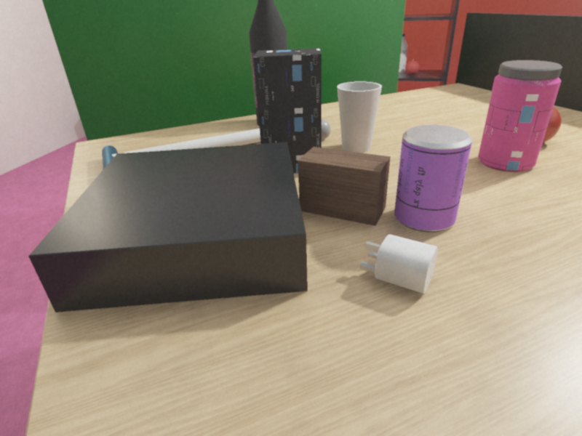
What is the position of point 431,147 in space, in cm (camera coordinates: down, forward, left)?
(-7.4, 40.5, -14.7)

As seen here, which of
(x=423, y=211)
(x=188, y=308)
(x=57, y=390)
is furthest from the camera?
(x=423, y=211)

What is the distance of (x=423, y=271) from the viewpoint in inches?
13.65

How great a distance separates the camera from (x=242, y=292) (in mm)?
371

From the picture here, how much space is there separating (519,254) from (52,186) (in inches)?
105.41

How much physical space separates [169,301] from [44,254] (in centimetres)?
11.4

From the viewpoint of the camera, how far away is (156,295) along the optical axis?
0.36 m

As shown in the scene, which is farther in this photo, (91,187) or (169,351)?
(91,187)

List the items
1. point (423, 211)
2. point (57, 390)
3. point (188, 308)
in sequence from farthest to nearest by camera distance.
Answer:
point (423, 211)
point (188, 308)
point (57, 390)

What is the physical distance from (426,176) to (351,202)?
0.311 ft

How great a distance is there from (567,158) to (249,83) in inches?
34.45

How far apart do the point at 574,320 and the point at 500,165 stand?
0.32m

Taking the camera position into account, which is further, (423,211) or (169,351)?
(423,211)

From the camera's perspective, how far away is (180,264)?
1.145 feet

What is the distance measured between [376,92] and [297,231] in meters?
0.38

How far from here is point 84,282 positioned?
0.35m

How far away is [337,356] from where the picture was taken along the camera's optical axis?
0.31 m

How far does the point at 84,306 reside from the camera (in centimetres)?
36.5

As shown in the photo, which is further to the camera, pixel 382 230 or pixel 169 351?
pixel 382 230

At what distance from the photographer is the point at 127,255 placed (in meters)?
0.34

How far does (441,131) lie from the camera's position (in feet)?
1.44

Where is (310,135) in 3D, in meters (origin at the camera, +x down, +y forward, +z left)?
(-0.126, 0.589, -0.029)

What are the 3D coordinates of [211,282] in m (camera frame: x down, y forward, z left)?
(0.060, 0.362, 0.075)
